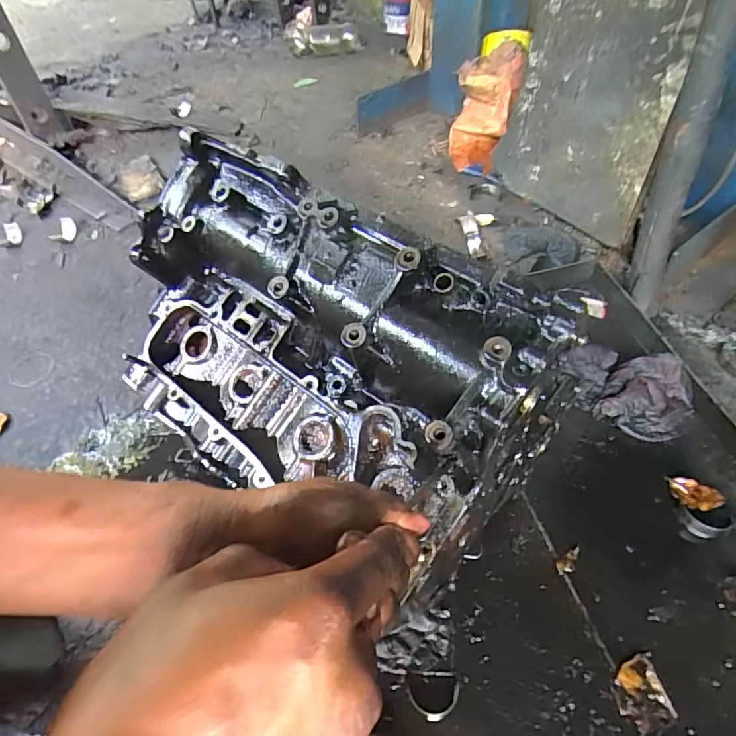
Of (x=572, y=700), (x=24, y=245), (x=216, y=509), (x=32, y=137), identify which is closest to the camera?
(x=216, y=509)

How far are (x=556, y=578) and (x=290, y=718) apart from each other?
1.987ft

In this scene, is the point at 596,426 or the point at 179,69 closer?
the point at 596,426

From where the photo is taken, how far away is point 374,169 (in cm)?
136.5

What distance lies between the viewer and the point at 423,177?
4.282ft

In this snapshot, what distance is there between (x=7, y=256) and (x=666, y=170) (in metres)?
1.41

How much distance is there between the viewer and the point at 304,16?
74.84 inches

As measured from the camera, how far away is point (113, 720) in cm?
12.3

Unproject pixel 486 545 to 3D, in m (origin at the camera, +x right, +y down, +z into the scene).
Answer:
(0.160, 0.239, 0.676)

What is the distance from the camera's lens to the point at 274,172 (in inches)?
22.03

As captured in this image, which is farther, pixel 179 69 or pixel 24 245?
pixel 179 69

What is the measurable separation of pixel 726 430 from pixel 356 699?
0.81m

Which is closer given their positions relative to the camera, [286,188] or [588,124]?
[286,188]

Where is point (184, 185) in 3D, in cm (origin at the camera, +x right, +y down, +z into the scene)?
(-21.5, -21.5, 59.1)

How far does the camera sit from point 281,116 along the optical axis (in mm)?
1611

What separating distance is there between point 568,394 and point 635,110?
1.962 ft

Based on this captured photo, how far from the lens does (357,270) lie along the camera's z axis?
0.47 m

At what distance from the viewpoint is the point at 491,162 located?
1.29 metres

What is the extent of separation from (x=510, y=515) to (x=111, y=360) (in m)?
0.77

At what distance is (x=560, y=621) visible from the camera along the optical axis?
2.016 ft

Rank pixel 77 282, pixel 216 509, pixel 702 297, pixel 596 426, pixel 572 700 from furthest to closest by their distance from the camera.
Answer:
pixel 77 282 > pixel 702 297 > pixel 596 426 > pixel 572 700 > pixel 216 509

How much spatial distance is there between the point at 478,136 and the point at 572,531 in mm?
1041

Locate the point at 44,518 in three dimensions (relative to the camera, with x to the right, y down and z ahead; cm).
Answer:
(-13.6, 6.3, 21.0)
